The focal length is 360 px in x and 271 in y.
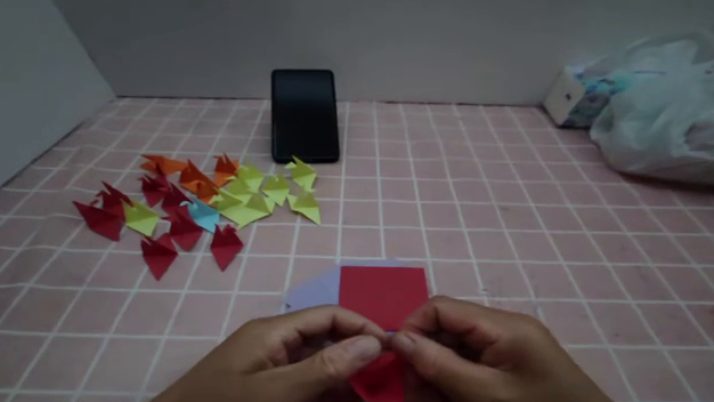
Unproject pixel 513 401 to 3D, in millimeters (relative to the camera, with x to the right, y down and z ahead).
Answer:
(68, 113, 135)

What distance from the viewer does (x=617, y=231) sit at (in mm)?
350

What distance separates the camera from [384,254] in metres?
0.31

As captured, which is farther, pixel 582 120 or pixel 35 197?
pixel 582 120

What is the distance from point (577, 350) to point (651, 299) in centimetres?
9.8

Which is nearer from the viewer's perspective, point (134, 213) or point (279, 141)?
point (134, 213)

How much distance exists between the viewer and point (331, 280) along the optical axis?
0.924 ft

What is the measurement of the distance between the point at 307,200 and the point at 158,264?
0.500ft

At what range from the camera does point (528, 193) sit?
1.300 feet

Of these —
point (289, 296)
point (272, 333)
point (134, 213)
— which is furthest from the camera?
point (134, 213)

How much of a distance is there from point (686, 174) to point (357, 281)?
375mm

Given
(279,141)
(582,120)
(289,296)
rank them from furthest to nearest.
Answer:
(582,120)
(279,141)
(289,296)

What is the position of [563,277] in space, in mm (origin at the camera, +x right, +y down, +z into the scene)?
(177, 86, 297)

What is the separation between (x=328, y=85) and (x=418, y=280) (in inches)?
13.56

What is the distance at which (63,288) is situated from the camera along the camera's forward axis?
0.860ft

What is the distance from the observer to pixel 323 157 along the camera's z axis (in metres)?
0.43

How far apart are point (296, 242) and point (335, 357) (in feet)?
0.57

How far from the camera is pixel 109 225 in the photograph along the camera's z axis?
32.3cm

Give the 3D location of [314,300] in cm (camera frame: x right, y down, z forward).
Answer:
(-3.4, 10.4, 26.7)

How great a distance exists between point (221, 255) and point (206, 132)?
26.2 cm

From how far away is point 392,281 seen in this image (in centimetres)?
27.2

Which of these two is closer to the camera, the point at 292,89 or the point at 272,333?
the point at 272,333

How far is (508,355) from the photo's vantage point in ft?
0.49
